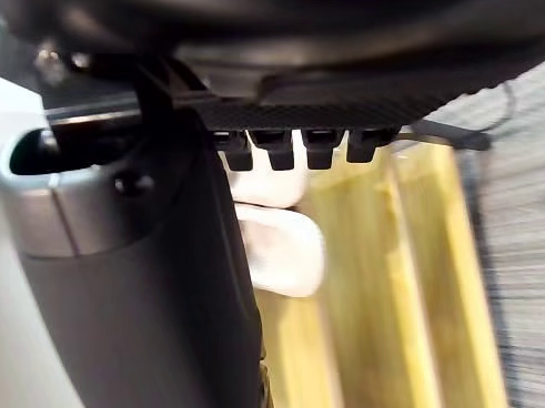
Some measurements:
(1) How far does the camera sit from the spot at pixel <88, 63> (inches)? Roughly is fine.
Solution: 2
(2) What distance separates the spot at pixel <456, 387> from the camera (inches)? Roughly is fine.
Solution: 21
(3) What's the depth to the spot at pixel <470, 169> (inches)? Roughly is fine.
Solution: 25
